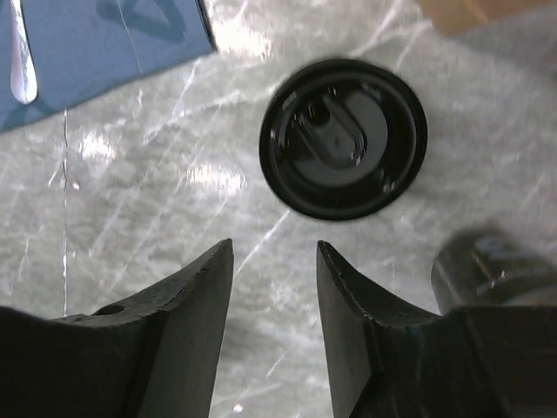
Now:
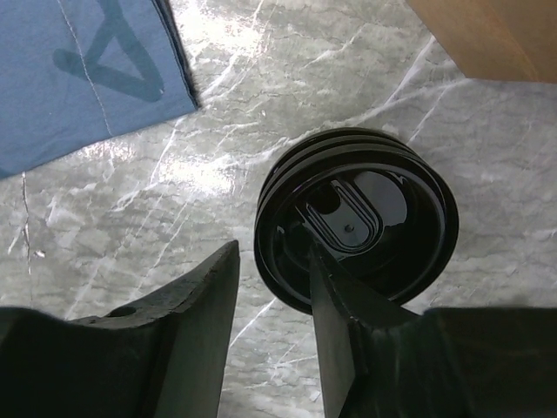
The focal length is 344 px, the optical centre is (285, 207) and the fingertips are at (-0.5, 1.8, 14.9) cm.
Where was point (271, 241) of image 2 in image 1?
[273, 154]
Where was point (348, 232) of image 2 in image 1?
[337, 145]
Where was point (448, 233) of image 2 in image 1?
[419, 139]
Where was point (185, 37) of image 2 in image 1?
out of view
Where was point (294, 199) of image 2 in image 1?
[290, 114]
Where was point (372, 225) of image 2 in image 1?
[357, 141]
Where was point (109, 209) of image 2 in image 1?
[136, 143]
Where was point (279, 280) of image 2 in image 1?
[284, 190]
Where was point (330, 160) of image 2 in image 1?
[319, 73]
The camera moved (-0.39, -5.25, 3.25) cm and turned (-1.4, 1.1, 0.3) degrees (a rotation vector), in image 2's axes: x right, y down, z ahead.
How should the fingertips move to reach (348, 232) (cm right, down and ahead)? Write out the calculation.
In image 1: (337, 145)
Lens distortion: small
With the camera's turn undone = (337, 145) rotated by (1.4, -1.1, -0.3) degrees = (330, 136)
Disparity in y = 136 - 232 = -96 px
Pixels from centre = 136 - 207 = -71 px
Depth = (focal length * move down - pixels from centre * move ahead) / disparity = (344 * (-5.25) - (-71) * 3.25) / (-96) = (-1806 - (-230.75)) / (-96) = -1575.25 / (-96) = 16.4 cm
Right of the camera = (x - centre x) * depth / focal length = (348 - 285) * 16.4 / 344 = 3.0 cm
Down from the camera = (y - centre y) * depth / focal length = (232 - 207) * 16.4 / 344 = 1.2 cm
From the fingertips = (right, down, depth) - fingertips = (3.0, 1.2, 16.4) - (-0.5, 1.8, 14.9) = (3.5, -0.6, 1.5) cm
If I closed now, would that point be between the fingertips? no
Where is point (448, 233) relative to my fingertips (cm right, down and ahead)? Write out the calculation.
In image 1: (419, 139)
Lens distortion: small
With the camera's turn undone = (419, 139) rotated by (1.4, -1.1, -0.3) degrees = (412, 130)
Disparity in y = 130 - 233 = -103 px
Pixels from centre = 130 - 207 = -77 px
Depth = (focal length * move down - pixels from centre * move ahead) / disparity = (344 * (-5.25) - (-77) * 3.25) / (-103) = (-1806 - (-250.25)) / (-103) = -1555.75 / (-103) = 15.1 cm
Right of the camera: about 7.3 cm
Down from the camera: about 1.2 cm
From the fingertips = (right, down, depth) - fingertips = (7.3, 1.2, 15.1) - (-0.5, 1.8, 14.9) = (7.8, -0.6, 0.2) cm
If I closed now, would that point be between the fingertips? no
